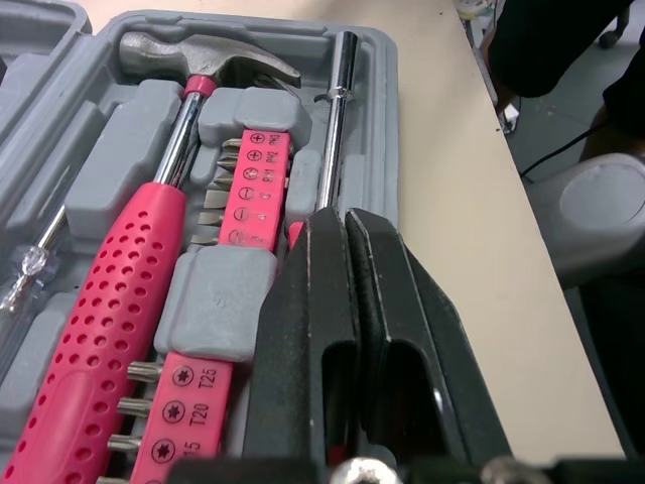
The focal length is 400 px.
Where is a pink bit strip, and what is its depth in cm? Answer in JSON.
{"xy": [248, 197], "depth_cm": 11.5}
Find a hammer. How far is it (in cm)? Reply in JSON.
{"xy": [201, 52], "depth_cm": 15.6}
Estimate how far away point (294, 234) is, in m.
0.11
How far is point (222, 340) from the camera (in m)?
0.09
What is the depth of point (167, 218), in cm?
11.1
